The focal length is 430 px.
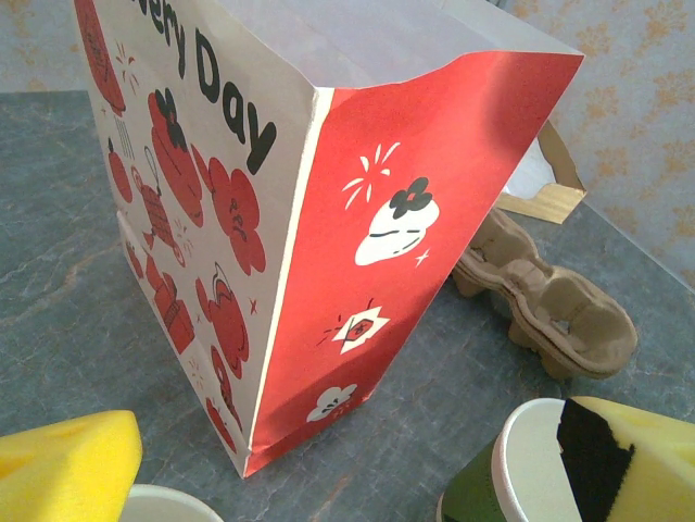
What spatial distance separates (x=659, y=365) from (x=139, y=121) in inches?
20.53

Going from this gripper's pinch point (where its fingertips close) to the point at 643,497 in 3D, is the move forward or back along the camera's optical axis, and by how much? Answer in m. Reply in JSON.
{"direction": "back", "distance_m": 0.025}

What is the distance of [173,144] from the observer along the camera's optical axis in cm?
17.2

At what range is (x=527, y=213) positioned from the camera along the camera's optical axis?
56.3 cm

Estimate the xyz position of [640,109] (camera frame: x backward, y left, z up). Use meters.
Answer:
(-0.630, -0.444, 0.227)

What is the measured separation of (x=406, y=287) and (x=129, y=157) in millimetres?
168

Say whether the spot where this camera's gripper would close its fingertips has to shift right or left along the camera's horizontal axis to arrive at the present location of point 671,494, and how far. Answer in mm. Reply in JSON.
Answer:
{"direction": "right", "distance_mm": 48}

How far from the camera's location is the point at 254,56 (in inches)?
3.64

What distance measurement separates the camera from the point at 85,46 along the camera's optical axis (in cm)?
22.0

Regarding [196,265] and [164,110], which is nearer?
[164,110]

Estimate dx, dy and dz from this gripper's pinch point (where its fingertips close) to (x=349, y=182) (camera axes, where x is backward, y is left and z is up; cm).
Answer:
(-2.2, -0.1, 5.6)

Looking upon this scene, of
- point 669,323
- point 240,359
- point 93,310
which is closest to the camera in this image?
point 240,359

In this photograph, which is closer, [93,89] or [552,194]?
[93,89]

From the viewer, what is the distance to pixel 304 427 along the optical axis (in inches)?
10.48

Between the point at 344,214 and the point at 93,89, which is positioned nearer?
the point at 344,214

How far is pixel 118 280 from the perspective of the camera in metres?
0.344

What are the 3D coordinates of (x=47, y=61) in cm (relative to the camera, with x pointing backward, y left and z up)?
(-48.0, 33.4, 22.7)

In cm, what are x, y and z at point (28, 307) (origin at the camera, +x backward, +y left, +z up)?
(-31.0, 23.0, -3.3)

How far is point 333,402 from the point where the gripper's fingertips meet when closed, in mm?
174

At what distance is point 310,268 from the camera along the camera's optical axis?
0.133 m

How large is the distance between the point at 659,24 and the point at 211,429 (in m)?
0.753

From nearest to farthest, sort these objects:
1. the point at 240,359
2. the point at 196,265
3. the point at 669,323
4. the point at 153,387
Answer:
the point at 240,359 < the point at 196,265 < the point at 153,387 < the point at 669,323

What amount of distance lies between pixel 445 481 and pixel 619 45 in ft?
2.208

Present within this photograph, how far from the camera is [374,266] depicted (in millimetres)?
172

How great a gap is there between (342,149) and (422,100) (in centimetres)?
2.5

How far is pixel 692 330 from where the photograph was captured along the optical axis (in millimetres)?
498

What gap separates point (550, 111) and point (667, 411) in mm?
395
